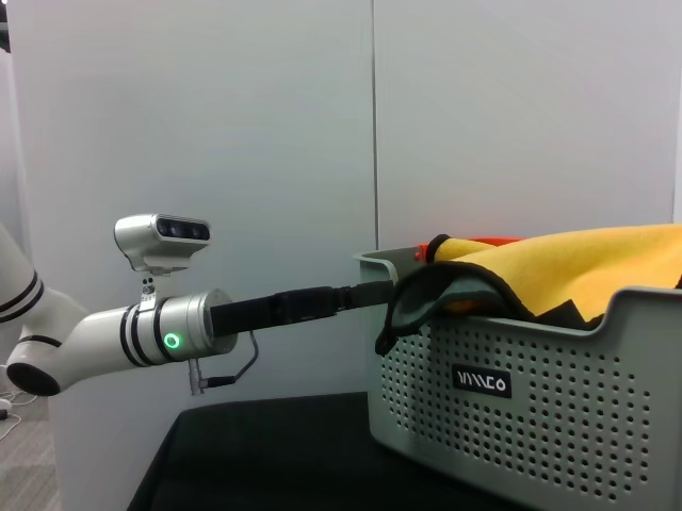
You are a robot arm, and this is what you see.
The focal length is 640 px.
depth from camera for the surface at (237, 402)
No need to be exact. That's 32 in.
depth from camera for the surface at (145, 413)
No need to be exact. That's 31 in.
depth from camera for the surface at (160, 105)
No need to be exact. That's 29 in.
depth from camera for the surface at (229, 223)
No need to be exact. That's 30 in.
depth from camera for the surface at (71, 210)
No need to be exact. That's 29 in.
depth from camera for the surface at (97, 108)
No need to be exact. That's 29 in.
